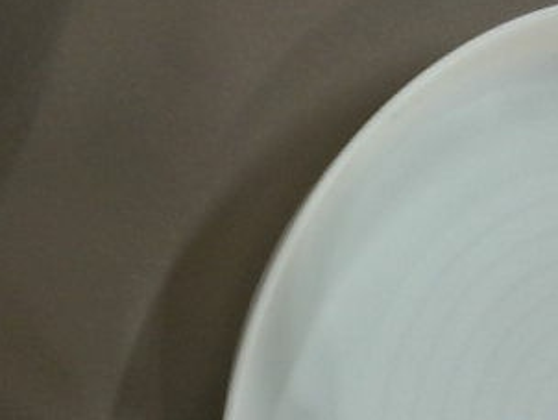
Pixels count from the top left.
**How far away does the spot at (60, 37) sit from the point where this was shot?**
14.8 centimetres.

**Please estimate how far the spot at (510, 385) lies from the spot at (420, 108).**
6.3 centimetres.

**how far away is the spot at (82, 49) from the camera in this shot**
15.0 centimetres.

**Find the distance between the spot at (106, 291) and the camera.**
15.5 centimetres.

